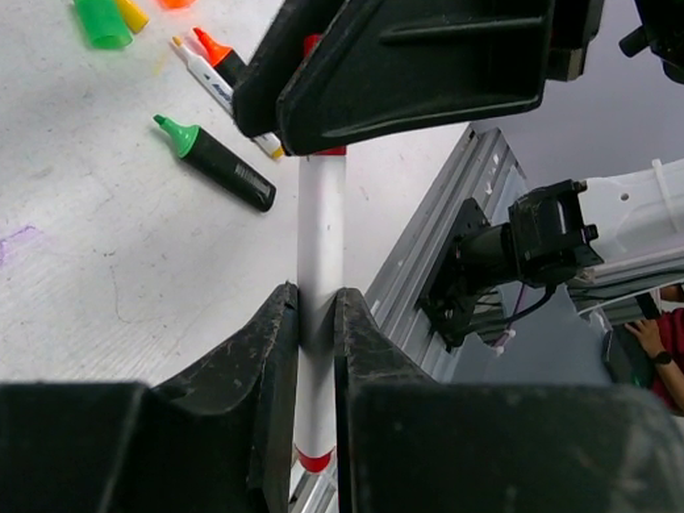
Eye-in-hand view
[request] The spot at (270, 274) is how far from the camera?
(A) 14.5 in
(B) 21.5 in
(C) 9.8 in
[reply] (A) 14.5 in
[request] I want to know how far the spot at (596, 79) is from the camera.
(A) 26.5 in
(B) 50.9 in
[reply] (A) 26.5 in
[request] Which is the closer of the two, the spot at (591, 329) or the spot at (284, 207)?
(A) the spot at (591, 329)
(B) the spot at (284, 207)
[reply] (B) the spot at (284, 207)
